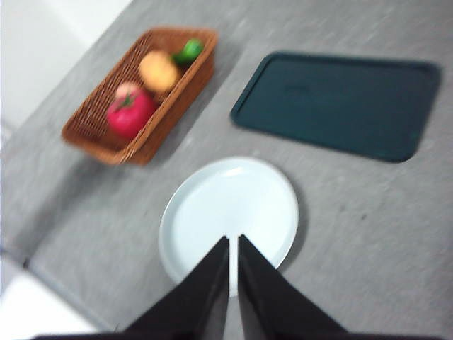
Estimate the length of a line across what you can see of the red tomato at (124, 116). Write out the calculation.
Physical size ~ 8.0 cm
Opposite edges: (114, 130), (145, 93)
Size in pixels = sqrt((145 - 114)**2 + (130 - 93)**2) = 48 px
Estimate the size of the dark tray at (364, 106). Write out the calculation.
Physical size ~ 26.3 cm
Opposite edges: (252, 76), (426, 115)
Size in pixels = sqrt((426 - 252)**2 + (115 - 76)**2) = 178 px
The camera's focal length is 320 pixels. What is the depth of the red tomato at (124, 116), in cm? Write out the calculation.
Depth = focal length * physical size / size in pixels = 320 * 8.0 / 48 = 53.3 cm
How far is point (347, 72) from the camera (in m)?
0.468
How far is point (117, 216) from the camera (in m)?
0.495
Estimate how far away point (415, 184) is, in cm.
35.6
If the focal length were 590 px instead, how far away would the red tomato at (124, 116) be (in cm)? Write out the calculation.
Depth = focal length * physical size / size in pixels = 590 * 8.0 / 48 = 98.3 cm
